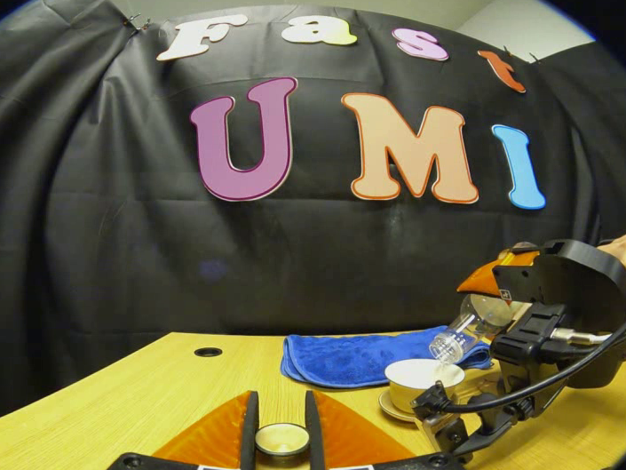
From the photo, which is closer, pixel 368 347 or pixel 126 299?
pixel 368 347

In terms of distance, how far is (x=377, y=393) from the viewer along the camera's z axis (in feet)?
0.966

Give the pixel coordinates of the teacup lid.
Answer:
(281, 439)

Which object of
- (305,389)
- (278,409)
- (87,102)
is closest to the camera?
(278,409)

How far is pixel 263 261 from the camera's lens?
612 millimetres

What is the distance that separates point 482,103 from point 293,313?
90.2cm

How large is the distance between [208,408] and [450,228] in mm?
641

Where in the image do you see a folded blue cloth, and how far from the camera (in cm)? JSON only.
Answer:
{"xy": [351, 359], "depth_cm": 37.1}

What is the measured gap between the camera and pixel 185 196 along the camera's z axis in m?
0.613

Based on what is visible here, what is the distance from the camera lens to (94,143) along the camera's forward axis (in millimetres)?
525

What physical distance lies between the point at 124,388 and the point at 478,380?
18.99 inches

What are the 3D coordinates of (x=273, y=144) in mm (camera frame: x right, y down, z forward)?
(-75, -212, 550)

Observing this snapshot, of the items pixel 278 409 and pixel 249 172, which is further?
pixel 249 172

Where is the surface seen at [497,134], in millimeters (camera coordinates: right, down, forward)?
(558, -361, 674)

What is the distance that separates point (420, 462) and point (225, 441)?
75 mm

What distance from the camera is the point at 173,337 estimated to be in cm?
54.2

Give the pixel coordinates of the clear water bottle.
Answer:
(468,330)

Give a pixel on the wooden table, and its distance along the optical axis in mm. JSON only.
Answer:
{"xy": [140, 399], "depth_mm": 234}

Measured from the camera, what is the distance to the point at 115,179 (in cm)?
56.4

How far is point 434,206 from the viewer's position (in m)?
0.634

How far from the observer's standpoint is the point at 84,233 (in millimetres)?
492

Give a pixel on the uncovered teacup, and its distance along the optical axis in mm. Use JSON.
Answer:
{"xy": [423, 380], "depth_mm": 245}
